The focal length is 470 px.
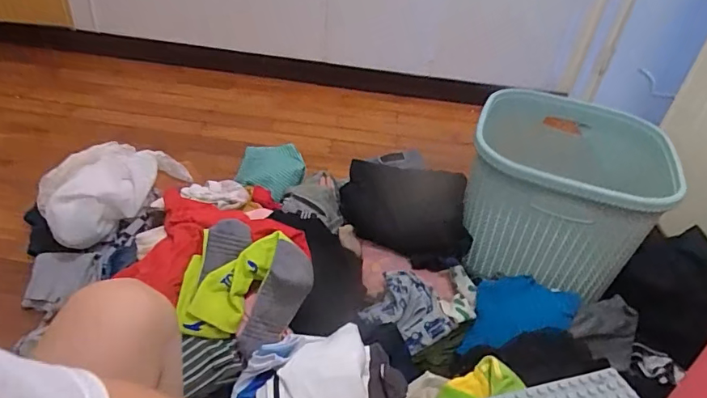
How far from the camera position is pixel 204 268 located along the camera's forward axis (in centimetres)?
79.6

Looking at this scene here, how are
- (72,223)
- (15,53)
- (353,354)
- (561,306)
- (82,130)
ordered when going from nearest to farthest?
(353,354) → (561,306) → (72,223) → (82,130) → (15,53)

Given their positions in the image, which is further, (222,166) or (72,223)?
(222,166)

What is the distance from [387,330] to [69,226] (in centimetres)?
68.8

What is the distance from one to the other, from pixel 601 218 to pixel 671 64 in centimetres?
127.4

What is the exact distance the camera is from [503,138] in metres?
1.27

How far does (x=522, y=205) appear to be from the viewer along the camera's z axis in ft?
3.13

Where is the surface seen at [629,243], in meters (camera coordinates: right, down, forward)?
(0.548, 0.087, 0.942)

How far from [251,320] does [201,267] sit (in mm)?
123

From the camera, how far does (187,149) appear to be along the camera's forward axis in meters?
1.52

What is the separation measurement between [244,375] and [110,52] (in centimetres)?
164.8

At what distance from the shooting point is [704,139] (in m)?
1.14

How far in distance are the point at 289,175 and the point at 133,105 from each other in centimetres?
75.8

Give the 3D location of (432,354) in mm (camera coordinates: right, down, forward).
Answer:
(150, 297, 909)

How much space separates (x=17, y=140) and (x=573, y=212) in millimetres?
1548

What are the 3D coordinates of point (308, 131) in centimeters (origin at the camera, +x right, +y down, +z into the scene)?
(-15.5, -23.4, 162.3)

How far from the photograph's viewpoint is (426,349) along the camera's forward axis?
91.0 cm

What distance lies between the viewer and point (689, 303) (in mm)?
985

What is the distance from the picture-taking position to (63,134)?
4.912 feet

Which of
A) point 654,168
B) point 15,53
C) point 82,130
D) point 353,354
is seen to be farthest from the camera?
point 15,53

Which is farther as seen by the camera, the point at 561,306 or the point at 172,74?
the point at 172,74

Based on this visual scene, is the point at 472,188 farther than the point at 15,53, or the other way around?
the point at 15,53

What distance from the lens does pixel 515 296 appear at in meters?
0.91
